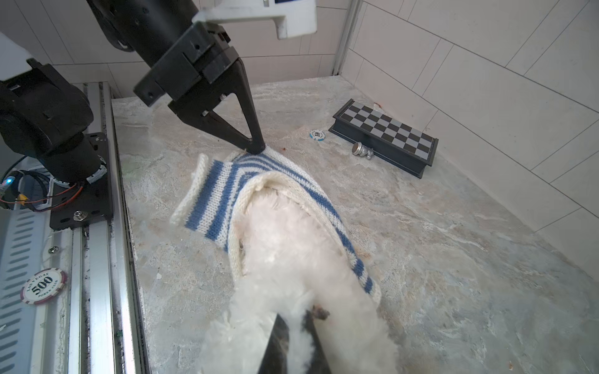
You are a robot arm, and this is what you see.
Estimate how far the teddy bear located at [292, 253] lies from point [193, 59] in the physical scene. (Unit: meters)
0.135 meters.
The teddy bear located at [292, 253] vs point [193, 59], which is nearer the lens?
The teddy bear located at [292, 253].
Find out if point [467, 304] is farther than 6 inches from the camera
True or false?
True.
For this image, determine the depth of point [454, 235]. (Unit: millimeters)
406 millimeters.
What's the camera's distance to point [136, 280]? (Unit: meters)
0.286 meters.
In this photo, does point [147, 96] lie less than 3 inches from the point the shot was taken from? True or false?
False.
